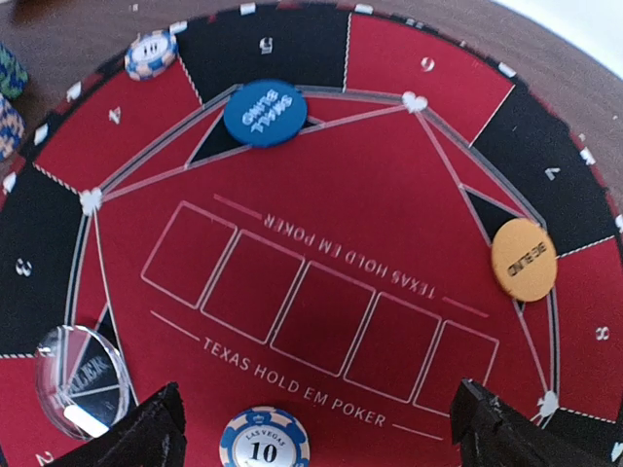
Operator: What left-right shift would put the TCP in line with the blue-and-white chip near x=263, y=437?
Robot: left by 2.5 centimeters
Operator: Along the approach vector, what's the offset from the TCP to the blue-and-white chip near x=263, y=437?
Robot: roughly 1.4 centimeters
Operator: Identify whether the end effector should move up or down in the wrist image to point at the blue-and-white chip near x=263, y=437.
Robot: down
